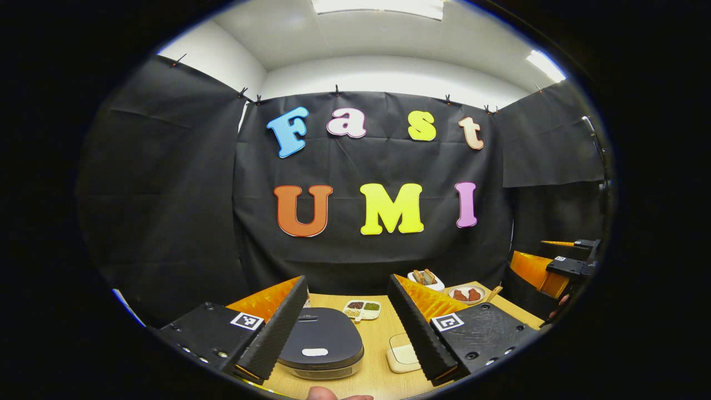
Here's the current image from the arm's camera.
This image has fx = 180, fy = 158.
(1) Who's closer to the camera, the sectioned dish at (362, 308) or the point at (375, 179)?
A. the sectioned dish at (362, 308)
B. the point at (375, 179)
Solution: A.
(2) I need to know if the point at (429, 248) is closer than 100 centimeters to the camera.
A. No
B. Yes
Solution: B.
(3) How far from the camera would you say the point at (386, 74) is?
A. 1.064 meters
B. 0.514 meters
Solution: A.
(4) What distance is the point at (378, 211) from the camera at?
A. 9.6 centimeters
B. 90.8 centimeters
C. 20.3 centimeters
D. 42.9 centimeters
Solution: B.
